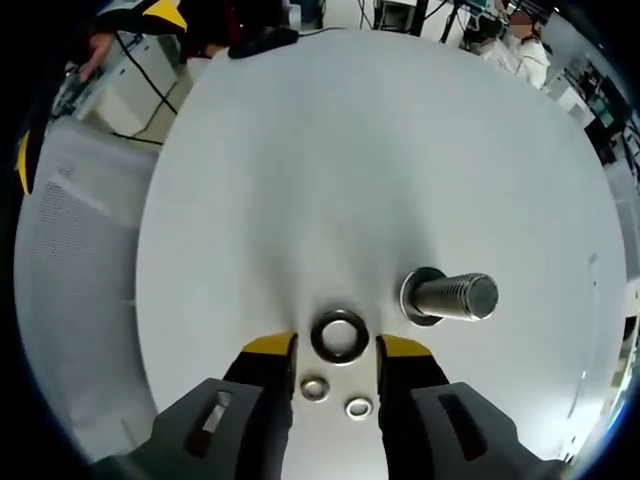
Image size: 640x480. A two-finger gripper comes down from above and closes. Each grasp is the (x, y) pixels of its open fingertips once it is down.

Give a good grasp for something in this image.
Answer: [[395, 261], [485, 326]]

